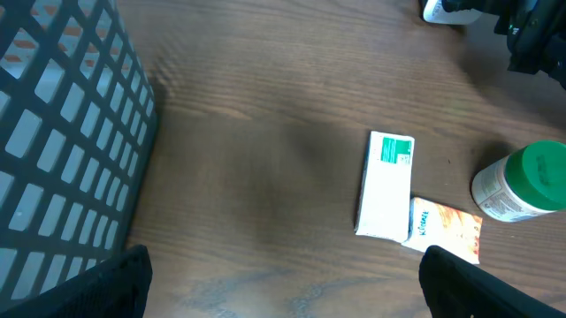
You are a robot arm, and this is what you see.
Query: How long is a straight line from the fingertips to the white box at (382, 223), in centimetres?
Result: 23.2 centimetres.
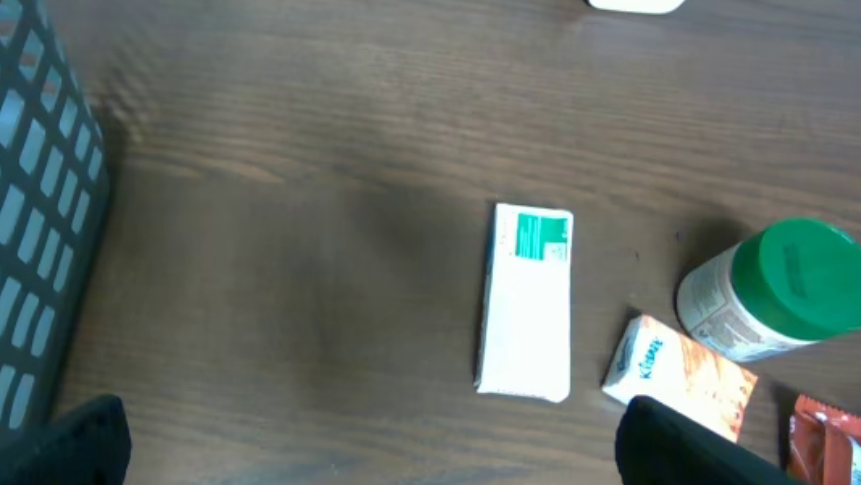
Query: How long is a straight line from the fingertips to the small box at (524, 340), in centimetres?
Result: 23.8 centimetres.
